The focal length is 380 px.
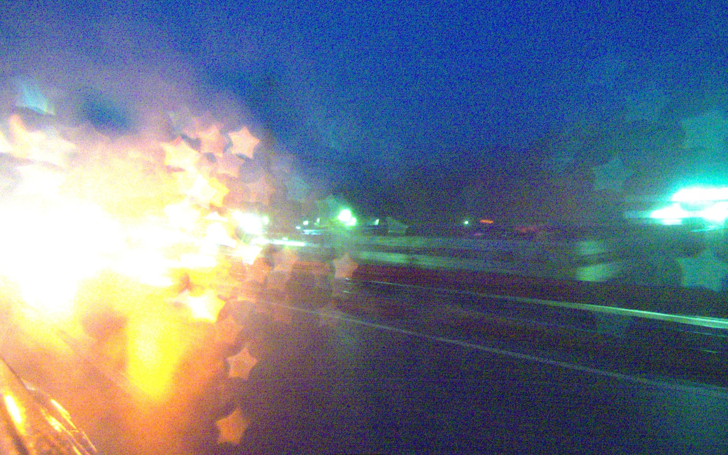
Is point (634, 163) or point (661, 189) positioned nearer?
point (661, 189)

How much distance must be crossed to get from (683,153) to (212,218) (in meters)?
52.6

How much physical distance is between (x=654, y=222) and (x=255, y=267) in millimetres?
19397

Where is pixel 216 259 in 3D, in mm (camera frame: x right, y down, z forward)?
(-3083, 709, 8238)

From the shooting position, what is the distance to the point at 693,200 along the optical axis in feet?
52.6

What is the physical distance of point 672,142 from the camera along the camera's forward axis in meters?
17.7

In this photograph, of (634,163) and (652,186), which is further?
(634,163)

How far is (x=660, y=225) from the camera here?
19004mm

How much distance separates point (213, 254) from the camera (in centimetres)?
798

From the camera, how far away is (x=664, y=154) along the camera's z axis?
1816cm

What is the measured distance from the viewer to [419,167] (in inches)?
1103

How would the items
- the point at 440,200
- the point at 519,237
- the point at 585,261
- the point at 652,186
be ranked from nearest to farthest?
the point at 652,186, the point at 440,200, the point at 585,261, the point at 519,237

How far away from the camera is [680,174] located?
17322 millimetres

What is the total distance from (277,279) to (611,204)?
58.8 feet

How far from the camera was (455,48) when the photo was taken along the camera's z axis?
4.26 feet

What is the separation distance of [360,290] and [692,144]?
17674 millimetres

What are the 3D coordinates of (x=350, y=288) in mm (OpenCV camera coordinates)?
(-488, 3812, 23761)

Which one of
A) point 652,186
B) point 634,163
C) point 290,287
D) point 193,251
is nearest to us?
point 193,251

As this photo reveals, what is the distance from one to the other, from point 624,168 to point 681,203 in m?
2.83

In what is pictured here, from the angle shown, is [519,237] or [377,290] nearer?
[377,290]

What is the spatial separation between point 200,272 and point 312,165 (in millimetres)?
14798

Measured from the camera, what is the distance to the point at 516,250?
36917 mm

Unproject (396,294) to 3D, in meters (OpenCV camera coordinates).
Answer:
(2.15, 3.77, 21.50)
